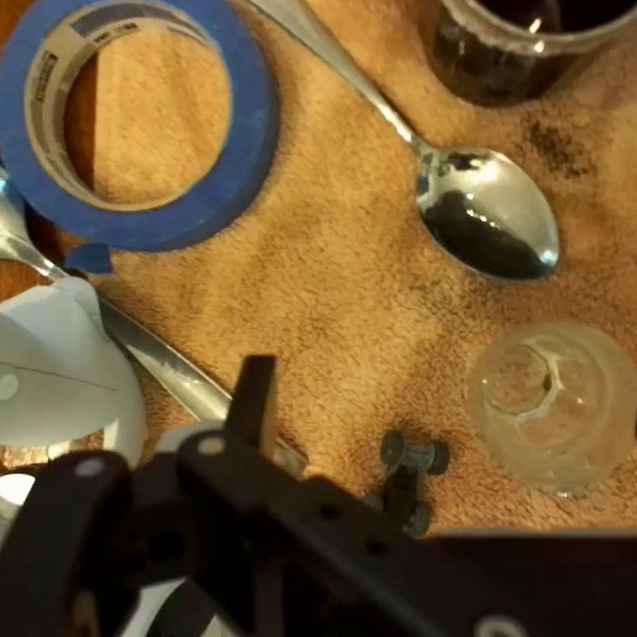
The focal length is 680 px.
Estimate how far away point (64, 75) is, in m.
0.280
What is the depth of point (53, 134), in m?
0.277
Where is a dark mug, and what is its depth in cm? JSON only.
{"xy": [522, 35], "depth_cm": 19.3}
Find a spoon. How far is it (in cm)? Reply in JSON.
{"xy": [481, 201], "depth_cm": 26.3}
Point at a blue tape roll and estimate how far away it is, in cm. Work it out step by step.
Pixel: (103, 6)
Opposite edges: (7, 167), (260, 52)
Size in pixels = √((260 - 7)² + (167 - 52)²) = 278 px
Real size ≈ 10.7 cm
Distance = focal length × real size / size in pixels = 680 × 10.7 / 278 = 26.2 cm
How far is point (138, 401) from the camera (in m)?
0.266
